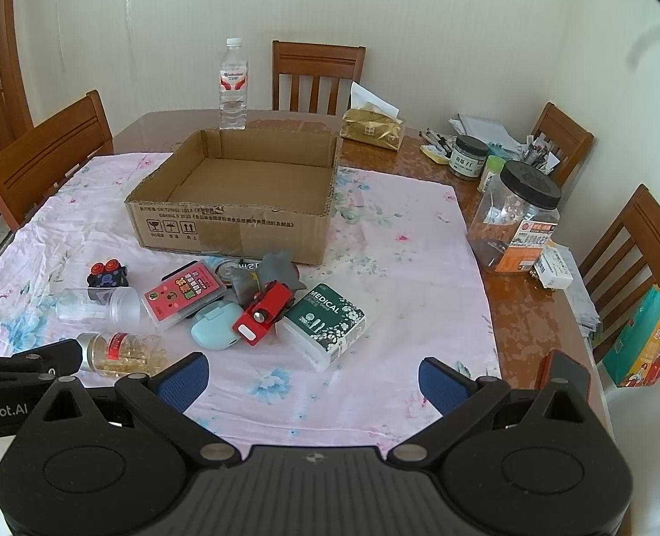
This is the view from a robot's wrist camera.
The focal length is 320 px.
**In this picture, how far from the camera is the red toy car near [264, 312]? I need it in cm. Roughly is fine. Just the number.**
28

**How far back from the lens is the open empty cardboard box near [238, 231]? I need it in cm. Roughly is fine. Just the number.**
36

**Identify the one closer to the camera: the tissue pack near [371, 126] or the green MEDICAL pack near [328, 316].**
green MEDICAL pack

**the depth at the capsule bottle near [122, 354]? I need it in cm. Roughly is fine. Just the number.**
24

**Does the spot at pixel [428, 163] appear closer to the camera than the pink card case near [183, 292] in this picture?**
no

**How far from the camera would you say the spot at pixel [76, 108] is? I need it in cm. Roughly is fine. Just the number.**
55

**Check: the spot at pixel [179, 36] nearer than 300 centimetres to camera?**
yes

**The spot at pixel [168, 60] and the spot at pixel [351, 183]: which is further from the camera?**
spot at pixel [168, 60]

